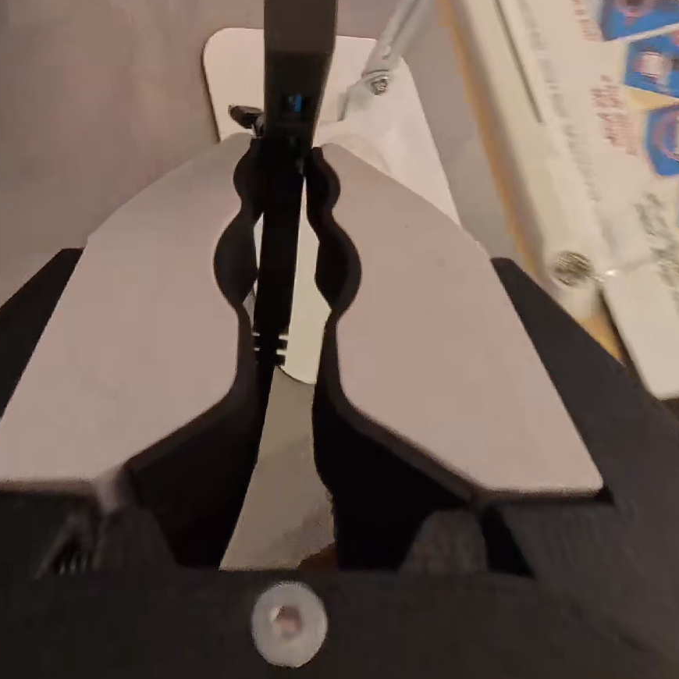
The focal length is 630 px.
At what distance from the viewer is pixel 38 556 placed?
6.3cm

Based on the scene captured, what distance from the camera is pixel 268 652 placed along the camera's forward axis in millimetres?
57

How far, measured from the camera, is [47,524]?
0.065m

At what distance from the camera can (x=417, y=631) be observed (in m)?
0.058

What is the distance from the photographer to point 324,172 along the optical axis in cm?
11.4

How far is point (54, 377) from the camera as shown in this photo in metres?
0.076

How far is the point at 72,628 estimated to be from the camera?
0.055 m

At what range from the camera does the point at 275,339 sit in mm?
136
